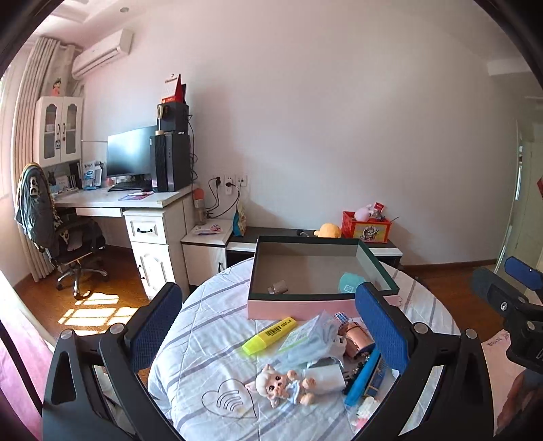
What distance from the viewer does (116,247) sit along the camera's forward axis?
181.2cm

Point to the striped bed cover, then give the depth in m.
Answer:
[204,339], 0.283 m

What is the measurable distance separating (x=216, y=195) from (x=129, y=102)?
121.7 cm

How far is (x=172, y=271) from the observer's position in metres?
1.161

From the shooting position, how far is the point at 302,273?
1.559 ft

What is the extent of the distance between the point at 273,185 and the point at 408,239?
1.307m

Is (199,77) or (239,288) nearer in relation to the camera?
(239,288)

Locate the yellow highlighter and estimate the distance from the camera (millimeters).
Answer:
(269, 335), 291 millimeters

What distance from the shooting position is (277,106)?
1.310m

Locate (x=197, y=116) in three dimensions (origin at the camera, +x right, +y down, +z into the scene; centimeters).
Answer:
(-52.2, -79.8, 135.1)

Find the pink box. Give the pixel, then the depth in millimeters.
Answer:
(305, 307), 329 millimeters

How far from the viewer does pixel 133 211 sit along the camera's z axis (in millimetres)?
1035

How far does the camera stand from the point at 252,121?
1.353 m

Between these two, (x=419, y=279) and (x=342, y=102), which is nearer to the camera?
(x=342, y=102)

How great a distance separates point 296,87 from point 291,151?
48.7cm

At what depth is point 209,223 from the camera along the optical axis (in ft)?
4.908

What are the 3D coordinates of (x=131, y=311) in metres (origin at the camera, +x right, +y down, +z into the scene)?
(-0.937, 0.611, 1.133)

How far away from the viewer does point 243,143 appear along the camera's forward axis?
1406 millimetres

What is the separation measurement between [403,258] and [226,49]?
233.8 cm

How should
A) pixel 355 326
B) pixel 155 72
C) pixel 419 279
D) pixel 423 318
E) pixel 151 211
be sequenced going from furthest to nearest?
1. pixel 419 279
2. pixel 155 72
3. pixel 151 211
4. pixel 423 318
5. pixel 355 326
